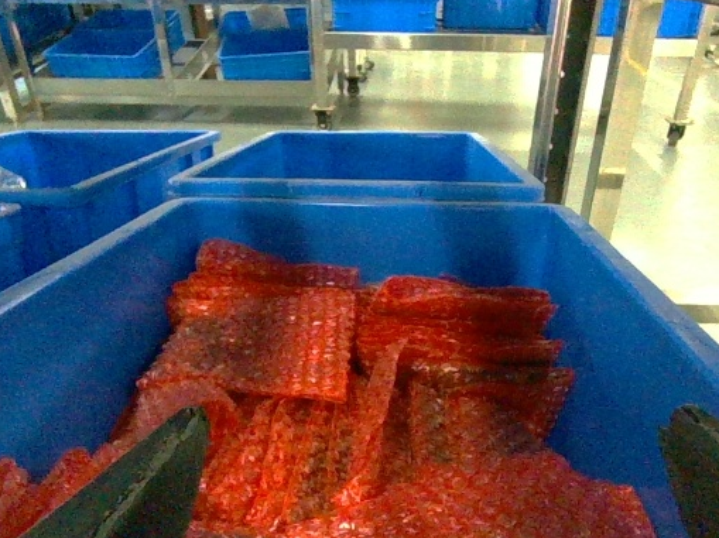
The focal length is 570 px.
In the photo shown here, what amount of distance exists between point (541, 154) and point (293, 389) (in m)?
0.572

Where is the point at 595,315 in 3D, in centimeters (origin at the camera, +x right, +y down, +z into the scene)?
(14.9, 3.0, 35.5)

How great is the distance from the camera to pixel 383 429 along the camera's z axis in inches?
12.93

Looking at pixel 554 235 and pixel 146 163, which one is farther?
pixel 146 163

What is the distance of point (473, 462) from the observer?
1.074 feet

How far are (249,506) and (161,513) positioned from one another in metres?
0.198

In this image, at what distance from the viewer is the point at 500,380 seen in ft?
1.287

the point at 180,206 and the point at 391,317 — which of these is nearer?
the point at 391,317

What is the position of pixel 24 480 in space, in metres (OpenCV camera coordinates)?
(-0.152, 0.097, 0.259)

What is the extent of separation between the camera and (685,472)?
0.301ft

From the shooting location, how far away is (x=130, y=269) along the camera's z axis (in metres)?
0.404

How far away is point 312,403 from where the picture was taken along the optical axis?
352 millimetres

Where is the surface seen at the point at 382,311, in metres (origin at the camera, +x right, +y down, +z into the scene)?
(0.017, 0.032, 0.424)

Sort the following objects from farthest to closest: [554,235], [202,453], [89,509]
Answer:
[554,235] > [202,453] > [89,509]

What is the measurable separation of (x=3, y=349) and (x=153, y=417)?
0.088 meters

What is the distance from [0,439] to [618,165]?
0.726 m

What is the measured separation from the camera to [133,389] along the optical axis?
0.393m

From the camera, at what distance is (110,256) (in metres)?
0.380

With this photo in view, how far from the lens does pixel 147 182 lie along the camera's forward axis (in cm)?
71.4

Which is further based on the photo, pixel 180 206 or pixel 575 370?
pixel 180 206

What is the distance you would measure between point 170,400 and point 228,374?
40mm

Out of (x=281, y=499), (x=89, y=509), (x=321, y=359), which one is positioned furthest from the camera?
(x=321, y=359)

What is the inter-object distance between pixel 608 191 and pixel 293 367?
22.32 inches
